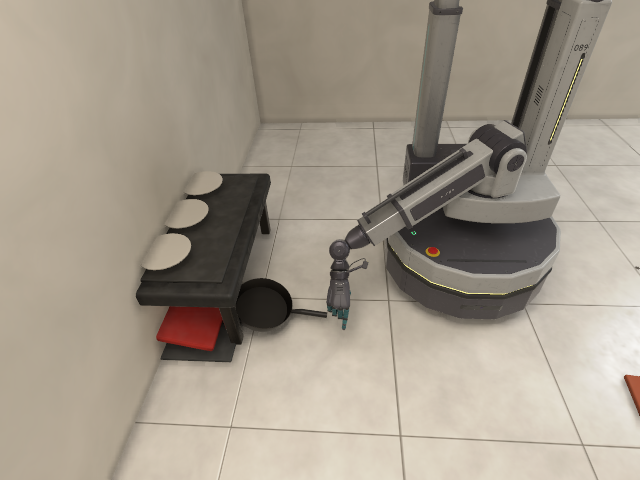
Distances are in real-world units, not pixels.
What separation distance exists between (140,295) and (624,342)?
1596 millimetres

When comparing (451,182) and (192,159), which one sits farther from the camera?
(192,159)

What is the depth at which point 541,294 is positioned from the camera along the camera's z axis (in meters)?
1.463

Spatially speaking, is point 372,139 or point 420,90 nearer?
point 420,90

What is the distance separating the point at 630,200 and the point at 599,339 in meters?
0.967

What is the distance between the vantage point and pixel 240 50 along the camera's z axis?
7.280ft

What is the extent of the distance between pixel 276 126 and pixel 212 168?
3.357ft

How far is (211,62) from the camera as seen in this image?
1.763 meters

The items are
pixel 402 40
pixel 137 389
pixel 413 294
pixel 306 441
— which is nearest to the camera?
pixel 306 441

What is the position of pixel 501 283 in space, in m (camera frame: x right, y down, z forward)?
(0.583, 0.140, 1.223)

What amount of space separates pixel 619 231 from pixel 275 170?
1.730m

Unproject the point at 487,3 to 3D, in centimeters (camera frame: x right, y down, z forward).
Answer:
(94.9, -134.1, 215.9)

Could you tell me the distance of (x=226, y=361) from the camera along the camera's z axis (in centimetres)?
129.7

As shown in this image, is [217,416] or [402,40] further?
[402,40]

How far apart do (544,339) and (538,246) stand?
32.3 cm

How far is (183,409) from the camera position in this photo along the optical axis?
46.72 inches

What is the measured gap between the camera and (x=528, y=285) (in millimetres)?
1269

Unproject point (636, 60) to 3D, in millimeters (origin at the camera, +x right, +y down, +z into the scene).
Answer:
(1912, -1085, 2301)

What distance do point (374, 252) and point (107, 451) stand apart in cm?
116.2

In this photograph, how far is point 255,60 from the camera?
8.025 ft

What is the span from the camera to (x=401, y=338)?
1344 mm

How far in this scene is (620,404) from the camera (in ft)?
3.739

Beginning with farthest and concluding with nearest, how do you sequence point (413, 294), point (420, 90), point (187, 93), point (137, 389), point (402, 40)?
point (402, 40)
point (187, 93)
point (413, 294)
point (420, 90)
point (137, 389)
